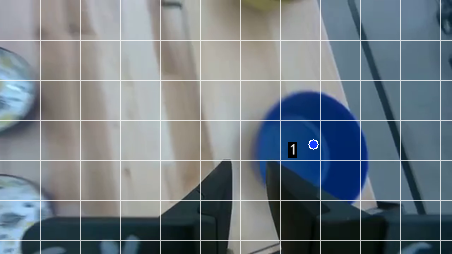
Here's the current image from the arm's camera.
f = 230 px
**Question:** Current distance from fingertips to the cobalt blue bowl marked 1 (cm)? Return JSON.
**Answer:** {"value_cm": 19.6}

